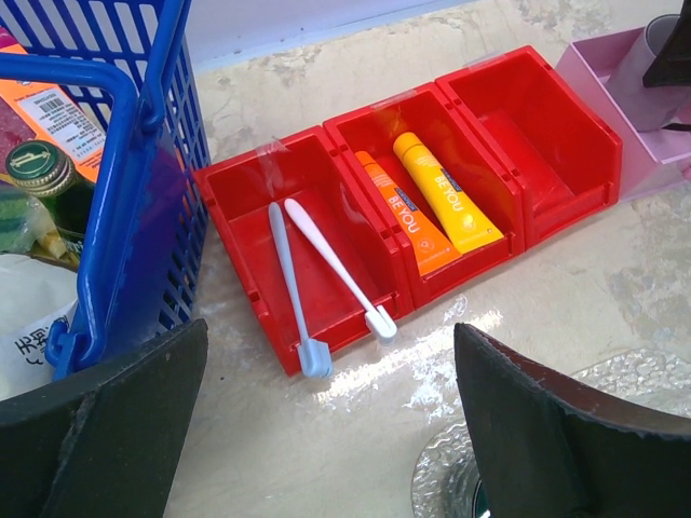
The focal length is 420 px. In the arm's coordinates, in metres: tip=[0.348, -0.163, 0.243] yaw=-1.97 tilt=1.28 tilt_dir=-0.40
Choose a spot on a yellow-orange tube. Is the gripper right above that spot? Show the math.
Yellow-orange tube: at (448, 199)
Spot straight below the gripper: (333, 407)
Gap right in the picture ~ 0.104 m
Gap up in the picture ~ 0.178 m
Picture right, in the arm's axes = (cos(yaw), sin(yaw)) = (cos(-1.97), sin(-1.97)) = (-0.389, -0.921)
Picture up, in the arm's axes = (-sin(yaw), cos(yaw)) = (0.921, -0.389)
Move = gap right * picture right + gap up * picture up = 0.104 * (-0.389, -0.921) + 0.178 * (0.921, -0.389) = (0.123, -0.165) m
Target = tip + move = (0.348, -0.163) + (0.123, -0.165) = (0.471, -0.328) m
Length of the move = sqrt(0.123**2 + (-0.165)**2) = 0.206 m
Lined up (within 0.02 m)? 0.206 >= 0.02, so no
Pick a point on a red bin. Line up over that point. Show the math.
Red bin: at (540, 120)
Spot straight below the gripper: (333, 407)
Gap right in the picture ~ 0.215 m
Gap up in the picture ~ 0.285 m
Picture right, in the arm's axes = (cos(yaw), sin(yaw)) = (cos(-1.97), sin(-1.97)) = (-0.389, -0.921)
Picture up, in the arm's axes = (-sin(yaw), cos(yaw)) = (0.921, -0.389)
Move = gap right * picture right + gap up * picture up = 0.215 * (-0.389, -0.921) + 0.285 * (0.921, -0.389) = (0.179, -0.309) m
Target = tip + move = (0.348, -0.163) + (0.179, -0.309) = (0.527, -0.472) m
Length of the move = sqrt(0.179**2 + (-0.309)**2) = 0.357 m
Lined up to begin with (within 0.02 m)? 0.357 >= 0.02, so no
